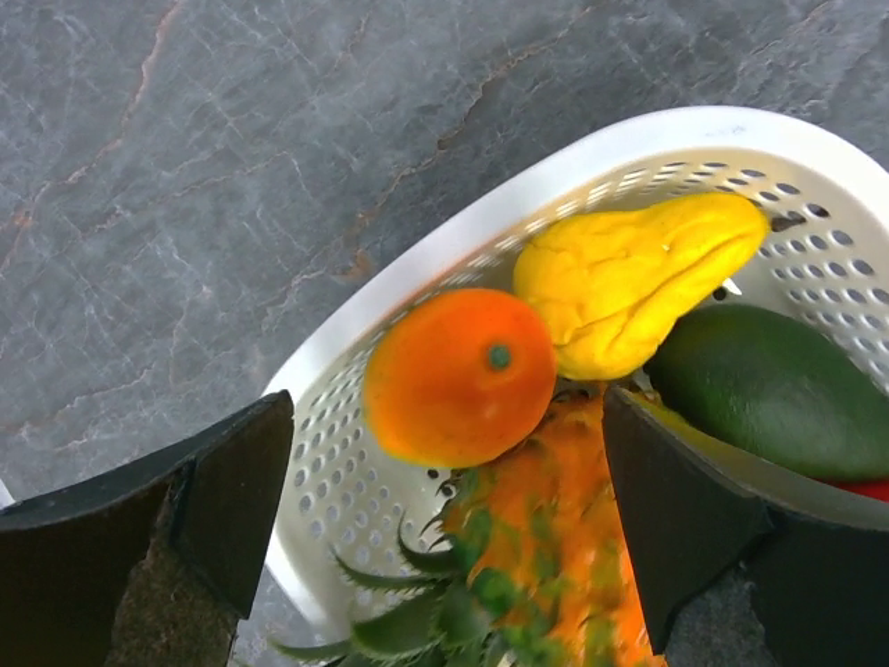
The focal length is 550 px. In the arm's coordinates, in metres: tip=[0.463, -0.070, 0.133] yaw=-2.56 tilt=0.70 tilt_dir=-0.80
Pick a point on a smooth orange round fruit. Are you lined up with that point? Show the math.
Smooth orange round fruit: pixel (459, 375)
Spot straight below the gripper: (449, 397)
Gap right in the picture ≈ 0.002 m
Gap up in the picture ≈ 0.007 m
Picture right, in the arm's axes = (cos(yaw), sin(yaw)) = (cos(-2.56), sin(-2.56)) = (-0.836, -0.549)
Picture up, in the arm's axes = (-sin(yaw), cos(yaw)) = (0.549, -0.836)
Move = gap right * picture right + gap up * picture up = 0.002 * (-0.836, -0.549) + 0.007 * (0.549, -0.836) = (0.002, -0.007) m
Goal = tip + move = (0.463, -0.070) + (0.002, -0.007) = (0.465, -0.077) m
Distance to move = sqrt(0.002^2 + (-0.007)^2) = 0.007 m
Lined up (within 0.02 m)? 0.007 < 0.02, so yes
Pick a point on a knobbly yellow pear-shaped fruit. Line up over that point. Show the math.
Knobbly yellow pear-shaped fruit: pixel (625, 278)
Spot straight below the gripper: (449, 397)
Gap right in the picture ≈ 0.053 m
Gap up in the picture ≈ 0.030 m
Picture right, in the arm's axes = (cos(yaw), sin(yaw)) = (cos(-2.56), sin(-2.56)) = (-0.836, -0.549)
Picture up, in the arm's axes = (-sin(yaw), cos(yaw)) = (0.549, -0.836)
Move = gap right * picture right + gap up * picture up = 0.053 * (-0.836, -0.549) + 0.030 * (0.549, -0.836) = (-0.028, -0.054) m
Goal = tip + move = (0.463, -0.070) + (-0.028, -0.054) = (0.435, -0.124) m
Distance to move = sqrt((-0.028)^2 + (-0.054)^2) = 0.061 m
Lined up before the move (within 0.02 m)? 0.061 >= 0.02, so no
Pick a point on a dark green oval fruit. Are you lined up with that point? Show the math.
Dark green oval fruit: pixel (764, 389)
Spot straight below the gripper: (449, 397)
Gap right in the picture ≈ 0.104 m
Gap up in the picture ≈ -0.010 m
Picture right, in the arm's axes = (cos(yaw), sin(yaw)) = (cos(-2.56), sin(-2.56)) = (-0.836, -0.549)
Picture up, in the arm's axes = (-sin(yaw), cos(yaw)) = (0.549, -0.836)
Move = gap right * picture right + gap up * picture up = 0.104 * (-0.836, -0.549) + (-0.010) * (0.549, -0.836) = (-0.092, -0.049) m
Goal = tip + move = (0.463, -0.070) + (-0.092, -0.049) = (0.371, -0.119) m
Distance to move = sqrt((-0.092)^2 + (-0.049)^2) = 0.104 m
Lined up (within 0.02 m)? 0.104 >= 0.02, so no
